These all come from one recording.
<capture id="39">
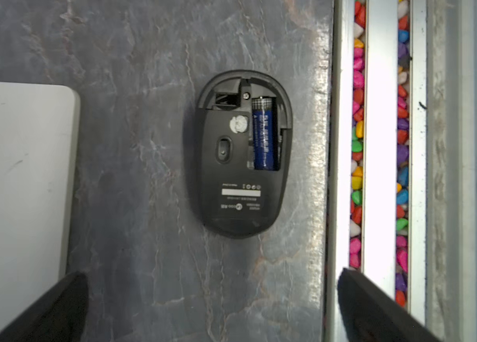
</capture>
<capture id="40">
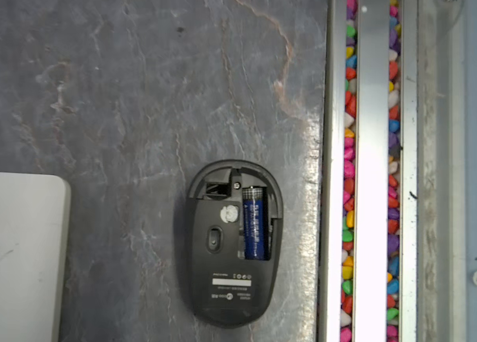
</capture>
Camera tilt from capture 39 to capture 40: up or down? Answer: Up.
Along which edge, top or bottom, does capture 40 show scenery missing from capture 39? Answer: Top.
